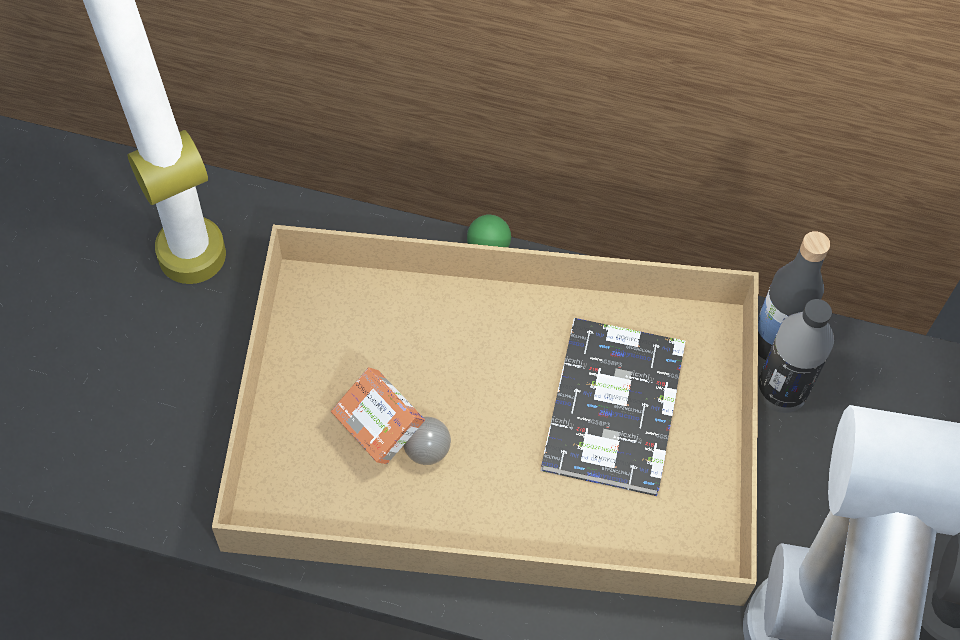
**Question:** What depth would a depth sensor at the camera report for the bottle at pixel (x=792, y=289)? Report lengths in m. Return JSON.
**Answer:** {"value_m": 1.67}

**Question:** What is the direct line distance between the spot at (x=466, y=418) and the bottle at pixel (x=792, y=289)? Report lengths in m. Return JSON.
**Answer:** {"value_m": 0.41}

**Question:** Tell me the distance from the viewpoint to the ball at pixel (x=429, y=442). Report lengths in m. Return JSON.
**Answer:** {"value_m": 1.68}

